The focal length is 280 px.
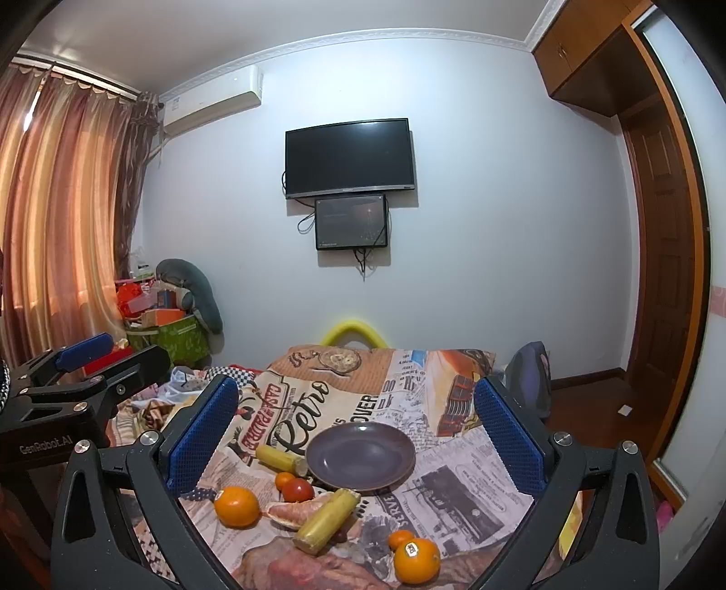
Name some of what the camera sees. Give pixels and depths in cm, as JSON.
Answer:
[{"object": "pomelo segment", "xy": [295, 511], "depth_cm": 29.4}]

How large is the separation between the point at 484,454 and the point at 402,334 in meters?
1.19

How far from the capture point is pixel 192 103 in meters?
1.40

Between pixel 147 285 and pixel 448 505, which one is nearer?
pixel 448 505

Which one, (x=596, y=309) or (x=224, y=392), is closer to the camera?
(x=224, y=392)

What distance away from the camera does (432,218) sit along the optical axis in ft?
4.84

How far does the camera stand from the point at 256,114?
1.50 meters

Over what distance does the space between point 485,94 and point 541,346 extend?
1.59 meters

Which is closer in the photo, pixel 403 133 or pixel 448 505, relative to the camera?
pixel 448 505

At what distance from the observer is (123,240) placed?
59.98 inches

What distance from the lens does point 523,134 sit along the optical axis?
1.29m

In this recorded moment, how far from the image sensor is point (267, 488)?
1.197 feet

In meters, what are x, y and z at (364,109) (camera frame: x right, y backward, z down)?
(0.060, -1.412, -1.157)

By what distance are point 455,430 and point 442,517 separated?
230 millimetres

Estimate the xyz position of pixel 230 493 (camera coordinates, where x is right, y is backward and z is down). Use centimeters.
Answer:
(-17.3, -29.4, 26.7)

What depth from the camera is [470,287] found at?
1506 mm

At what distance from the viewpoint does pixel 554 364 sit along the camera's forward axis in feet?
4.93

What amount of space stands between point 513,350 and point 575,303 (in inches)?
21.54
